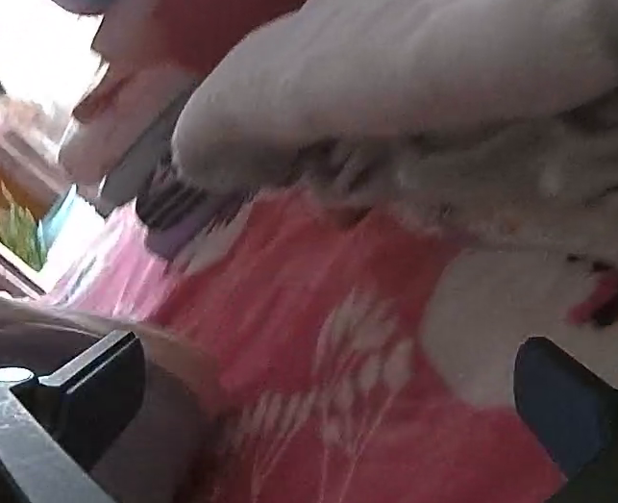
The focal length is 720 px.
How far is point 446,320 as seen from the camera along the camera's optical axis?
0.231 meters

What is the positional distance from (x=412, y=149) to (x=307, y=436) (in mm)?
120

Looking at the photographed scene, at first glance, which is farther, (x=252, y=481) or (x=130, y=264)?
(x=130, y=264)

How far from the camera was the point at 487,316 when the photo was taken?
0.705ft

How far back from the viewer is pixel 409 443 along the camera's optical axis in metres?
0.207

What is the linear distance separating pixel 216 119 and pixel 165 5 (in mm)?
146

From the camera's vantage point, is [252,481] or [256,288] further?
[256,288]

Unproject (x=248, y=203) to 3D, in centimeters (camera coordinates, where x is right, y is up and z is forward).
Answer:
(-4.2, 3.3, 49.9)

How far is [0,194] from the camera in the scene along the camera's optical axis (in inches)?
119.60

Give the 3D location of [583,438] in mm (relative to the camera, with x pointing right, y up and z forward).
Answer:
(39, -27, 94)

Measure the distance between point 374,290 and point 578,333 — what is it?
0.108 metres

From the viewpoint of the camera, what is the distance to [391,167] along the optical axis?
198mm

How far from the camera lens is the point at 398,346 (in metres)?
0.244

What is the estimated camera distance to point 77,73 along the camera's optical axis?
10.645 ft

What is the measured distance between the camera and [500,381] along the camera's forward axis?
0.635 ft

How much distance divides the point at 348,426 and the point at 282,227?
7.36 inches

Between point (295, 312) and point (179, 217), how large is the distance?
9.92 inches

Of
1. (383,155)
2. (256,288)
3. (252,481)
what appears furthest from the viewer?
(256,288)

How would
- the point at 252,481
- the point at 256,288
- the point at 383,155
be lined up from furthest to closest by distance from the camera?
the point at 256,288
the point at 252,481
the point at 383,155

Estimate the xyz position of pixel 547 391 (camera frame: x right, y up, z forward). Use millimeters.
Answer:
(38, -23, 109)

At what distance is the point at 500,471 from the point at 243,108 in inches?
4.78

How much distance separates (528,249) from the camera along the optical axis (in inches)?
8.51
